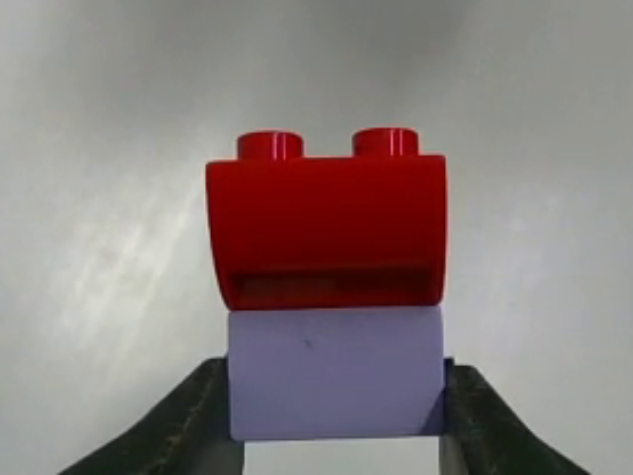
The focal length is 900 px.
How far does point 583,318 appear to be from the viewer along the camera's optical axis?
0.372 meters

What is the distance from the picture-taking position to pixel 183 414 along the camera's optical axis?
0.119 meters

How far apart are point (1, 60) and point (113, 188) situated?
2.36 inches

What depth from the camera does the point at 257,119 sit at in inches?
13.86

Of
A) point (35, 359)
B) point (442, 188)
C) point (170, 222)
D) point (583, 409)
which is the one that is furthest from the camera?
point (583, 409)

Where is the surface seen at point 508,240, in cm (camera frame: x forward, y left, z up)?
(37.0, -8.0, -0.2)

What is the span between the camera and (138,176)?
33.4 centimetres

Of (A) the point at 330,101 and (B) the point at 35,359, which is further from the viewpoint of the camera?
(A) the point at 330,101

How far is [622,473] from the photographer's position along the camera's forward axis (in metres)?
0.360

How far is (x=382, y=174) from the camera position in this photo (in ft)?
0.385

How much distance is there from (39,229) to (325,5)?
0.477 feet

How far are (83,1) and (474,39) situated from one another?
6.33 inches

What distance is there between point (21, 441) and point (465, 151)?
0.669ft

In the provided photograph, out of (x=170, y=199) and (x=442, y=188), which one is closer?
(x=442, y=188)

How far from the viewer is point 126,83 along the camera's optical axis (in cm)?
34.1

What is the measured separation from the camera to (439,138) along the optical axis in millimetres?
372

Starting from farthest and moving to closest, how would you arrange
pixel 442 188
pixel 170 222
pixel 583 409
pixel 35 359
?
pixel 583 409 → pixel 170 222 → pixel 35 359 → pixel 442 188

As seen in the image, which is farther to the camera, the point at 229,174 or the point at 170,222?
the point at 170,222

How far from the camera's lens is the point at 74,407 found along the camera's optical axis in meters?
0.310

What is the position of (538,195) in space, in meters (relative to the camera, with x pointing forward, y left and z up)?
(0.378, -0.095, 0.018)

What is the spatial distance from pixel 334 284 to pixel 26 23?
250 millimetres

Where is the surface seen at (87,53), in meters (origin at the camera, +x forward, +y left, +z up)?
(0.340, 0.084, 0.067)

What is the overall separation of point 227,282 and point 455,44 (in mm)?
283
